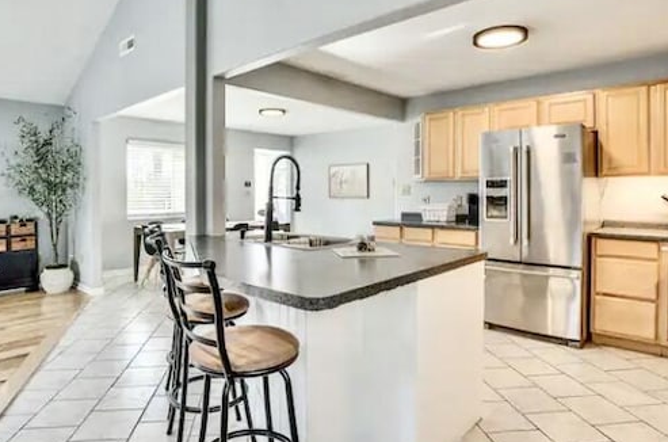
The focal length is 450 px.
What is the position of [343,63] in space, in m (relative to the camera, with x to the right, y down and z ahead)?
(0.08, -1.45, 4.08)

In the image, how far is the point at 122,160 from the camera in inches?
238

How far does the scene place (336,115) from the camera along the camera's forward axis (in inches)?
229

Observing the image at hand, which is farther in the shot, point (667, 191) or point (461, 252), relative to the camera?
point (667, 191)

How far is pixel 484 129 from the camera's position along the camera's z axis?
4.68m

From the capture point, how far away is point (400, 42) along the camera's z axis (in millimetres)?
3556

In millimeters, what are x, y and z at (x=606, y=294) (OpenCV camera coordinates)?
(2216, 597, 3826)

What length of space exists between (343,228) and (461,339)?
17.2 ft

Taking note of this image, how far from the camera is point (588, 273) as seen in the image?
12.7 ft

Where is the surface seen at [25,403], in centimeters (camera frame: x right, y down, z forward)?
(-182, 107, 261)

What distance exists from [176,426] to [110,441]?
32cm

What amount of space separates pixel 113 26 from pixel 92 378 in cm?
378

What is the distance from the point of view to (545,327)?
3942 millimetres

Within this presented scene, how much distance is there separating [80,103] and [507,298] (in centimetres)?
543

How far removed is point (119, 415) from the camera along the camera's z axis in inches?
97.9

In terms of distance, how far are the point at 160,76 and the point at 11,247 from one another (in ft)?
10.2

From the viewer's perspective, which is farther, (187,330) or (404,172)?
(404,172)

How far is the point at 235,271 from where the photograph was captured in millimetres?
1890

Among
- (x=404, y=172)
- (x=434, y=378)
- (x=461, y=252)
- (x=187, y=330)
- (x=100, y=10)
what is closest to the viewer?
(x=187, y=330)

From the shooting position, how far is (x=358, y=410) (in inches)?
81.2

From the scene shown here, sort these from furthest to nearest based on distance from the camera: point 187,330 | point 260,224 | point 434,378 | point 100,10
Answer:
point 260,224, point 100,10, point 434,378, point 187,330

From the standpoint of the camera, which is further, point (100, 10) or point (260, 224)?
point (260, 224)

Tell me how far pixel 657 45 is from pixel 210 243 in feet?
12.4
